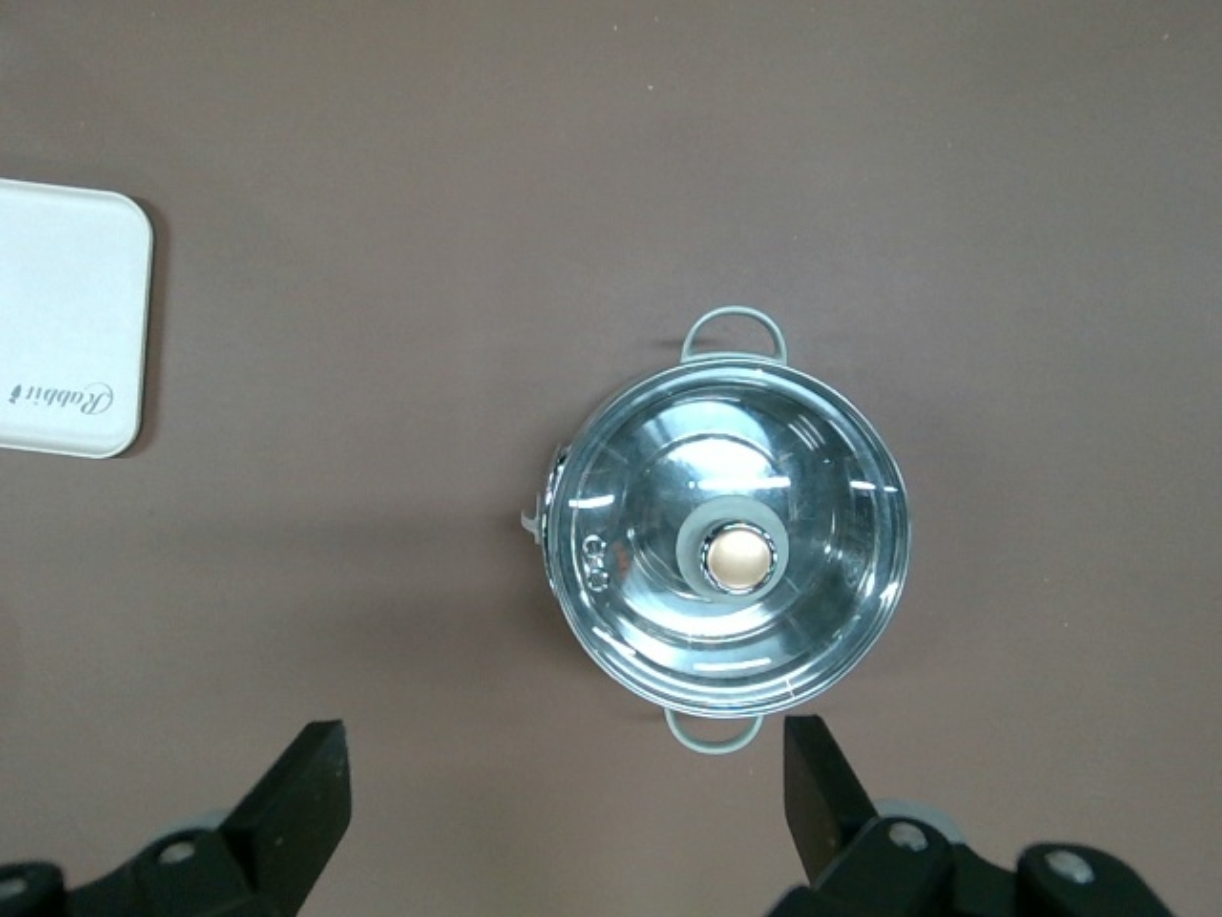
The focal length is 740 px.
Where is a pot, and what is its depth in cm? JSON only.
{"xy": [718, 524], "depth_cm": 45.9}
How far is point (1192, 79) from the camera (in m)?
0.585
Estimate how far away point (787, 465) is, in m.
0.560
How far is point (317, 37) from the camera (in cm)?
59.8
